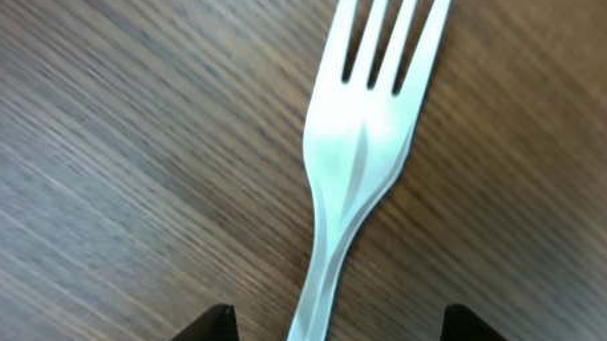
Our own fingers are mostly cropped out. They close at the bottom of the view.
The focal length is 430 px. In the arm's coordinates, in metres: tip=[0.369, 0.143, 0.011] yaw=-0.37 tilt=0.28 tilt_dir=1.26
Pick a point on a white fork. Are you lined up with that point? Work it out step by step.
White fork: pixel (361, 118)
Spot straight below the gripper: (341, 285)
Error right in the image ≈ 0.004 m
Error up in the image ≈ 0.045 m
Image right, in the arm's axes = (cos(yaw), sin(yaw)) = (cos(-0.37), sin(-0.37)) = (0.932, -0.362)
Image up, in the arm's axes = (-sin(yaw), cos(yaw)) = (0.362, 0.932)
Move = error right * image right + error up * image up = 0.004 * (0.932, -0.362) + 0.045 * (0.362, 0.932) = (0.020, 0.040) m
Target = tip + move = (0.369, 0.143) + (0.020, 0.040) = (0.389, 0.183) m
Distance to move = sqrt(0.020^2 + 0.040^2) = 0.045 m
Lined up (within 0.02 m)? 0.045 >= 0.02, so no
